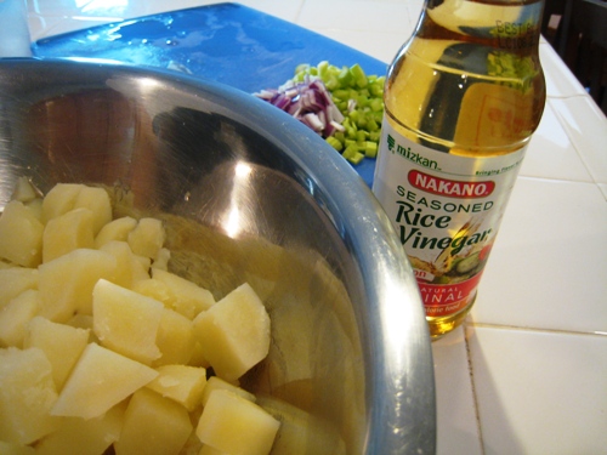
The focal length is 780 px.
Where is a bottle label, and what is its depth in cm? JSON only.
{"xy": [443, 214], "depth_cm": 29.1}
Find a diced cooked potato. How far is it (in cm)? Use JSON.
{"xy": [100, 382], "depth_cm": 27.0}
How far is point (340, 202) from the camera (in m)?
0.273
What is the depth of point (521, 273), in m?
0.382
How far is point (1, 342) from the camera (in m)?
0.300
